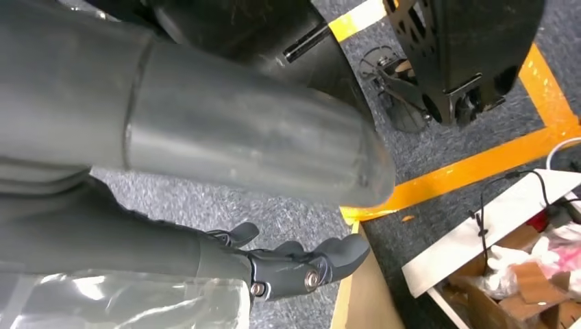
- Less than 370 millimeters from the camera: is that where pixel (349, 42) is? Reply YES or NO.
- NO
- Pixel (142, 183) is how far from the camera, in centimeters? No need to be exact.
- 110 centimeters
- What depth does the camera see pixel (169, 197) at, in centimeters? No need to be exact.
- 107 centimeters
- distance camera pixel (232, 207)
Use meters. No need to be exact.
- 1.01 meters
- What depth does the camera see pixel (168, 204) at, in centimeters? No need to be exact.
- 107 centimeters
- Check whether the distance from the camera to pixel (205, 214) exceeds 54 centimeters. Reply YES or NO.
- YES
